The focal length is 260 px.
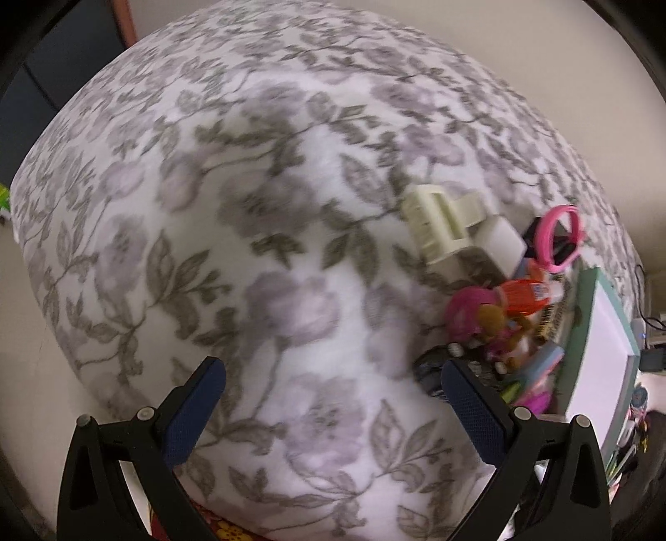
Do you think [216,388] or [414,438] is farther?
[414,438]

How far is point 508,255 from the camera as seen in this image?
0.163m

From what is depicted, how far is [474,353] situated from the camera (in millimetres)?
148

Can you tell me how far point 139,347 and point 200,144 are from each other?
0.175 meters

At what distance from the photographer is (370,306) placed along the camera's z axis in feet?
0.558

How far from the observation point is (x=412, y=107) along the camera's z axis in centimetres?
21.2

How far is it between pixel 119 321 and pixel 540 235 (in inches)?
13.48

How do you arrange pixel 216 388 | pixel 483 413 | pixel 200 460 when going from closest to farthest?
pixel 483 413 → pixel 216 388 → pixel 200 460

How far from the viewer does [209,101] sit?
0.188m

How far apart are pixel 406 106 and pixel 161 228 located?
0.259 metres

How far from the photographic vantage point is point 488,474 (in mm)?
154

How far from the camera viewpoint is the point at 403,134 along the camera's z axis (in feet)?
0.663

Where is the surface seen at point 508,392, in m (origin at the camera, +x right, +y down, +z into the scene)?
(0.128, 0.077, 0.141)

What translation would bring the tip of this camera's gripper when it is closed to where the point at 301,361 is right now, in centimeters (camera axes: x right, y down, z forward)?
(-1.9, 1.3, 2.8)

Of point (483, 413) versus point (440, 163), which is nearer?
point (483, 413)

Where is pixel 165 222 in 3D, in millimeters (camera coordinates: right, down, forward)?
(-128, -49, 163)

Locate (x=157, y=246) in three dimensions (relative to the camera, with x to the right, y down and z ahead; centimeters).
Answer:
(-13.2, -3.0, 15.9)

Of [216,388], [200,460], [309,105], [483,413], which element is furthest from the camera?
[309,105]

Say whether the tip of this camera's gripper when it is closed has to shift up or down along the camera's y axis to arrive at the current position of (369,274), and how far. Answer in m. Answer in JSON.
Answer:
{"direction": "up", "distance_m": 0.043}

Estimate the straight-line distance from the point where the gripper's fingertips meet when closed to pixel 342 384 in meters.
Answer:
0.041

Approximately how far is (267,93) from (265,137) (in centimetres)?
6.9

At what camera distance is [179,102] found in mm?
186

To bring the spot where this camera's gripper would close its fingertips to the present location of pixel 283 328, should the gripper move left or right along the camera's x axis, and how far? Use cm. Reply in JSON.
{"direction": "left", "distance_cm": 3.1}

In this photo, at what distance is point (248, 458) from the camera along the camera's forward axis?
0.140 metres

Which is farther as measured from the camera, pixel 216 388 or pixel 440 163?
pixel 440 163

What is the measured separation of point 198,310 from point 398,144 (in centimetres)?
21.1

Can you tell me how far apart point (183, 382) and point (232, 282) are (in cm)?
7.9
